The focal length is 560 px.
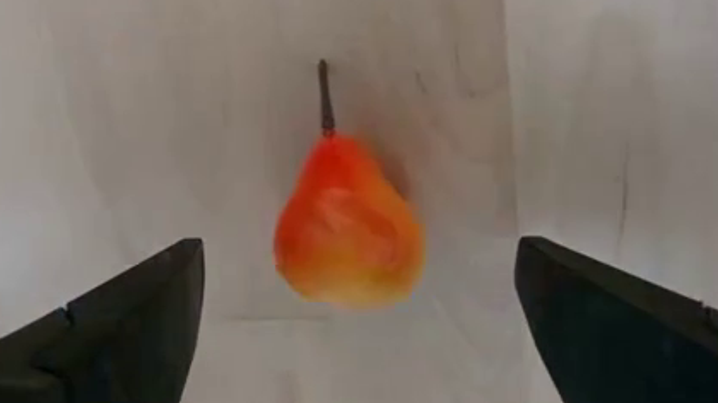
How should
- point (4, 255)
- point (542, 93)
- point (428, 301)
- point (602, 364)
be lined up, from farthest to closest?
point (4, 255)
point (428, 301)
point (542, 93)
point (602, 364)

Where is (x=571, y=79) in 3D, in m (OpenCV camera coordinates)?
(0.040, -0.023, 0.108)

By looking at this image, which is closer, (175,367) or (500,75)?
(175,367)

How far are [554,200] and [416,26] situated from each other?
0.149 ft

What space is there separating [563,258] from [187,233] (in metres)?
0.087

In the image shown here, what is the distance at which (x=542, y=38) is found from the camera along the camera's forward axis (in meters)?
0.107

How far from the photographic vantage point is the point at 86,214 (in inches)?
5.58

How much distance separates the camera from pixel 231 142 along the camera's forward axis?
0.414ft

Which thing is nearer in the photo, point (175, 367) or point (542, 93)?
point (175, 367)

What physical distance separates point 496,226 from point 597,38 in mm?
42

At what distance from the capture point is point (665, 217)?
11.5 centimetres

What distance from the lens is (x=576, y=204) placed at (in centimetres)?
11.7

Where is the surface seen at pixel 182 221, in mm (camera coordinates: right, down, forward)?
(-45, 5, 137)

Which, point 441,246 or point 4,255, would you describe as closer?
point 441,246

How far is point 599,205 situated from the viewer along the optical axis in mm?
117

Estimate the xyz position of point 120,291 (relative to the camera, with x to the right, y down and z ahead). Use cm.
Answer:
(-3.5, 1.3, 7.8)

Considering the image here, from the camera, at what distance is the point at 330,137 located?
118 mm

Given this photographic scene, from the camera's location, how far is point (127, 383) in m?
0.072

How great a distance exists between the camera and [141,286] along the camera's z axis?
81mm

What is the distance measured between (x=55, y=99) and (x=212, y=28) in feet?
0.157

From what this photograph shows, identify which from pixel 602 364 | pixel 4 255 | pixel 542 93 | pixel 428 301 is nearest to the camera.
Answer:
pixel 602 364

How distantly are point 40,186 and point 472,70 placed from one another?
115 mm

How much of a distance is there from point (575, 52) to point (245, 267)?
0.289 ft
